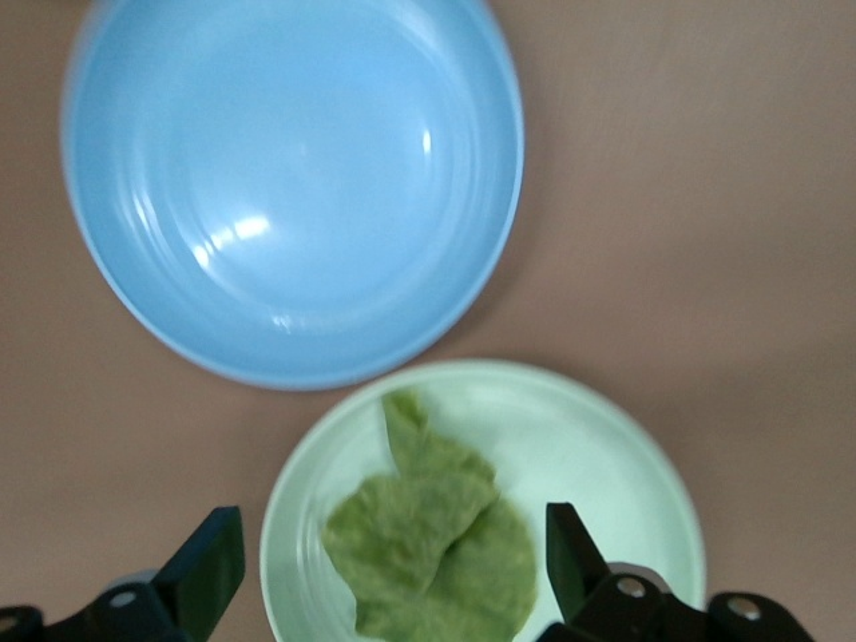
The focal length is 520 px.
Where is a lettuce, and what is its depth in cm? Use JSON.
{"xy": [434, 549], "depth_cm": 21.7}
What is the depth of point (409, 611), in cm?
22.0
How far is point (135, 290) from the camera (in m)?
0.228
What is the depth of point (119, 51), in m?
0.218
